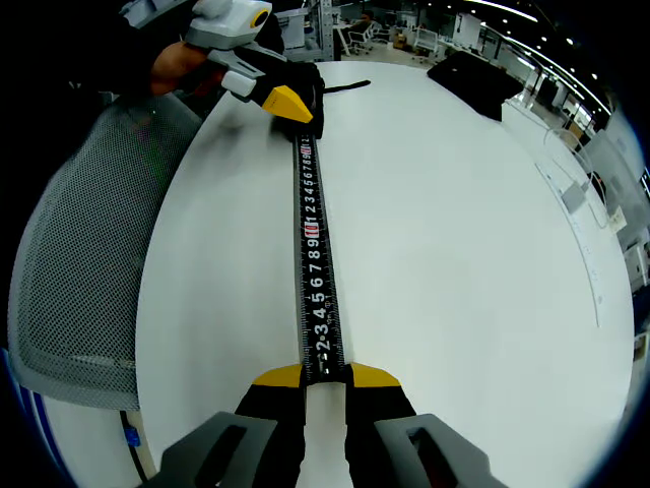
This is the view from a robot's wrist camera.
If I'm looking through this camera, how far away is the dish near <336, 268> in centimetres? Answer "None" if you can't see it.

None

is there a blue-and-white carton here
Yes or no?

No.

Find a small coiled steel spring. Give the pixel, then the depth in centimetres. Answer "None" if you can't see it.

None

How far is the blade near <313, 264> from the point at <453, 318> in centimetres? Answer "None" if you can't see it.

11.0

